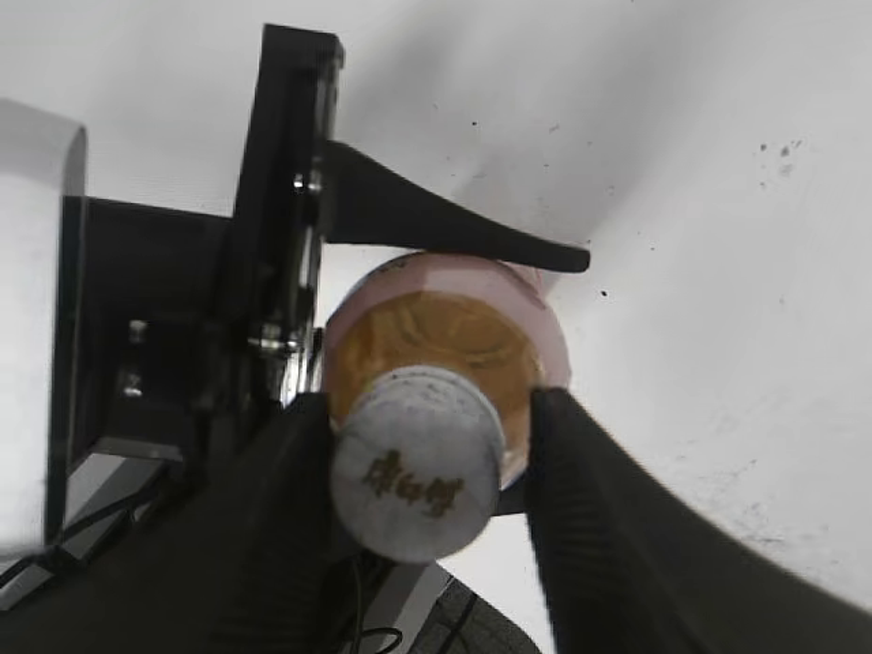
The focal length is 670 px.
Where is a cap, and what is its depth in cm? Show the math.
Position in the image: (423, 442)
Opposite edges: (399, 561), (437, 368)
Size in pixels = √((437 − 399)² + (561 − 368)²) = 197 px
Actual size ≈ 3.2 cm
Distance from the camera = focal length × actual size ÷ size in pixels = 670 × 3.2 ÷ 197 = 10.9 cm
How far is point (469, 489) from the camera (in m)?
0.11
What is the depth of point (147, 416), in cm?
15.5
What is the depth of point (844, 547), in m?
0.32
